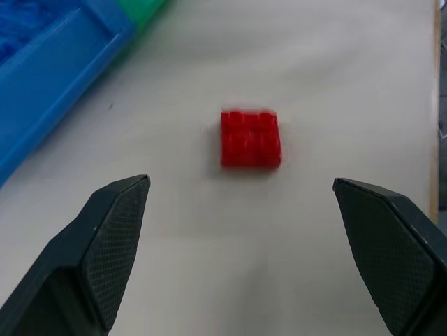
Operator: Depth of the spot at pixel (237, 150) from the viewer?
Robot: 0.143 metres
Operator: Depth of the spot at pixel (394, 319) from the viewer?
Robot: 0.067 metres
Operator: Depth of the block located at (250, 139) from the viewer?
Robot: 0.146 metres
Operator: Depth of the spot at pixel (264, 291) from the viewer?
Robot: 0.117 metres
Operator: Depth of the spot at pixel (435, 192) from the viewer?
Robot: 0.146 metres
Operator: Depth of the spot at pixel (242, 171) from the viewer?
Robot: 0.150 metres
